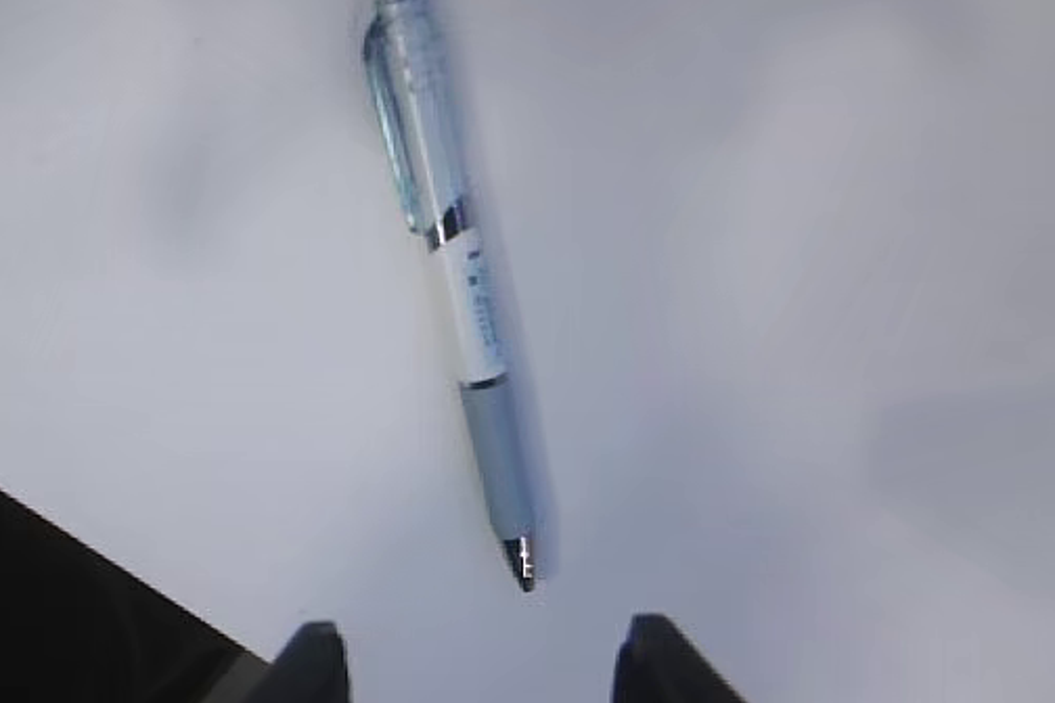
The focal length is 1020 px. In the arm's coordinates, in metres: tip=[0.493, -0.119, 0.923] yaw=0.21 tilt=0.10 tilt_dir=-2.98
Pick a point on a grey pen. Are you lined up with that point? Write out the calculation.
Grey pen: pixel (402, 44)
Going straight down, the gripper lands at: (519, 317)
Gap right in the picture ≈ -0.025 m
Gap up in the picture ≈ 0.059 m
Picture right, in the arm's axes = (cos(yaw), sin(yaw)) = (cos(0.21), sin(0.21)) = (0.978, 0.208)
Picture up, in the arm's axes = (-sin(yaw), cos(yaw)) = (-0.208, 0.978)
Move = gap right × picture right + gap up × picture up = -0.025 × (0.978, 0.208) + 0.059 × (-0.208, 0.978) = (-0.037, 0.053) m
Goal = tip + move = (0.493, -0.119) + (-0.037, 0.053) = (0.456, -0.066) m
Length of the move = √((-0.037)² + 0.053²) = 0.065 m
Lined up (within 0.02 m)? 0.065 ≥ 0.02, so no
